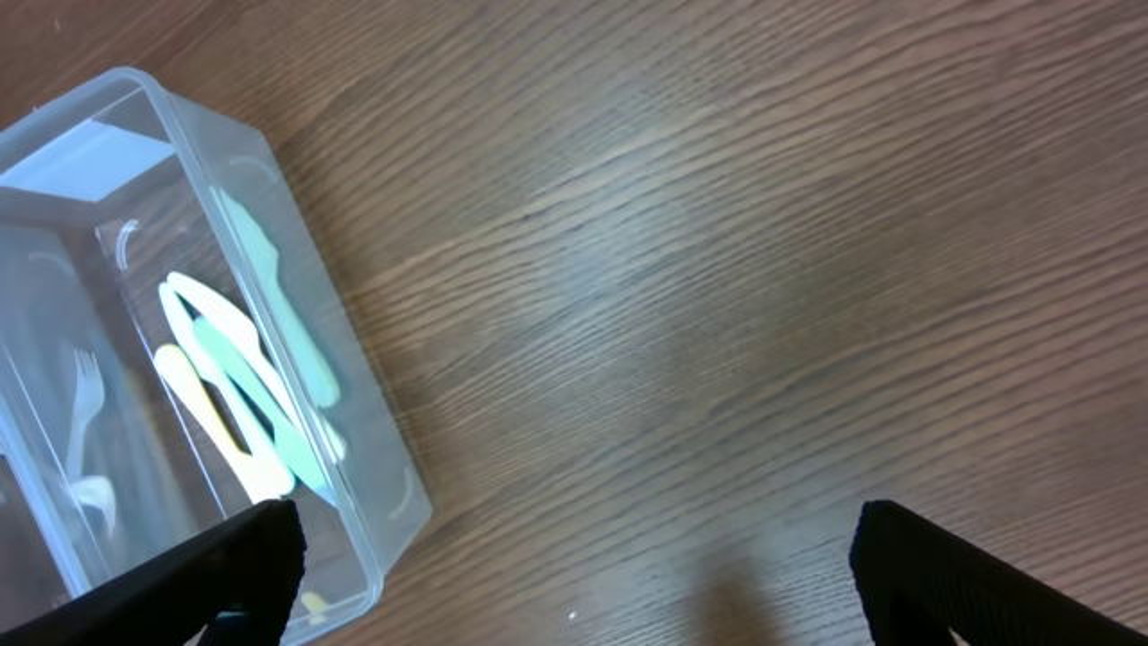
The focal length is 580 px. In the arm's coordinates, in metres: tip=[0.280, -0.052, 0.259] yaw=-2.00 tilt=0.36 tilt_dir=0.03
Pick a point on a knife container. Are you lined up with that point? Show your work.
Knife container: pixel (368, 456)
Going straight down, the gripper lands at: (644, 333)
Error right in the image: about -0.178 m
Error up in the image: about -0.084 m
Image right, in the arm's axes = (cos(yaw), sin(yaw)) = (cos(-2.00), sin(-2.00)) = (-0.416, -0.909)
Image up, in the arm's axes = (-sin(yaw), cos(yaw)) = (0.909, -0.416)
Move = error right * image right + error up * image up = -0.178 * (-0.416, -0.909) + (-0.084) * (0.909, -0.416) = (-0.002, 0.197) m
New position = tip + move = (0.280, -0.052) + (-0.002, 0.197) = (0.278, 0.145) m
Distance to move = sqrt((-0.002)^2 + 0.197^2) = 0.197 m
Lined up (within 0.02 m)? 0.197 >= 0.02, so no
